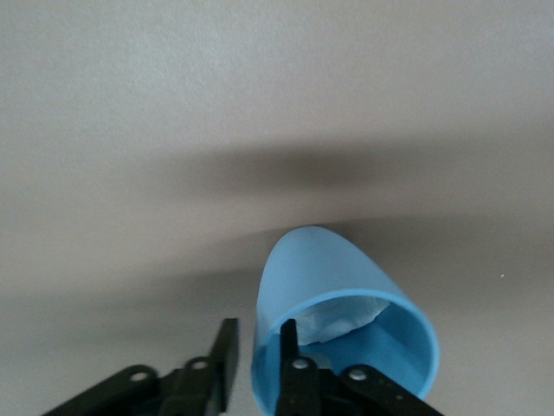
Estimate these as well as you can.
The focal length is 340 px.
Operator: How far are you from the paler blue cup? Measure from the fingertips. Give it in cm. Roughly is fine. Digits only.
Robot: 5
